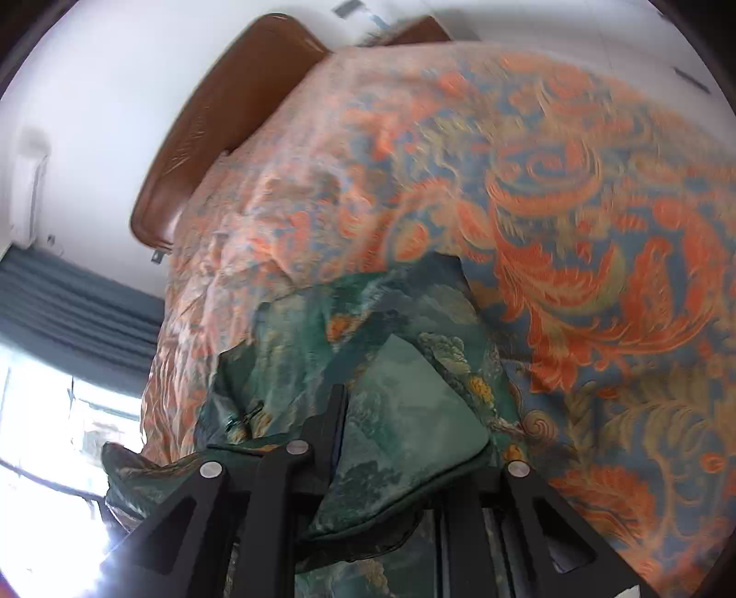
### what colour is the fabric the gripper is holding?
mostly dark green

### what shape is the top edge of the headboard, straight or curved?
It's a long edge with rounded, curved corners.

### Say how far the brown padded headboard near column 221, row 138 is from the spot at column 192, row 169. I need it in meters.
0.27 metres

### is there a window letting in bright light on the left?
yes, at the lower left

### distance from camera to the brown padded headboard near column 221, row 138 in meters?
1.31 metres

